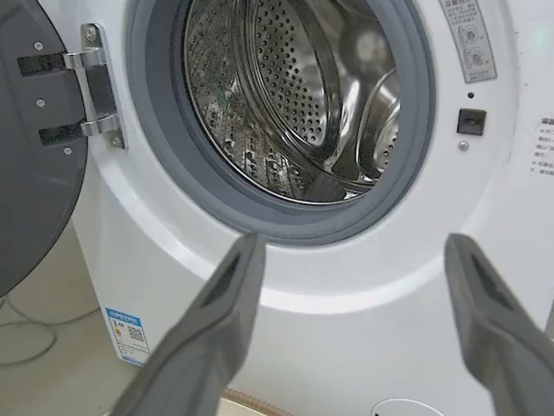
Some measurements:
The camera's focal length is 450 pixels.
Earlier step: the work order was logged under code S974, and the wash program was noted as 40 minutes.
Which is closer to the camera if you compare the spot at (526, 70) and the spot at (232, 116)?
The spot at (526, 70)

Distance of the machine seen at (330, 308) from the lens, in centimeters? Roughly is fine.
~51 centimeters

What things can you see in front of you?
I can see a white front-loading washing machine with its door open, its metal drum, some stickers, a cable on the floor and my two gripper fingers.

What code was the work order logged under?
S974

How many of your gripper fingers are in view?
Two of my gripper fingers are in view.

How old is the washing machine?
I can't tell the washing machine's age from this photo.

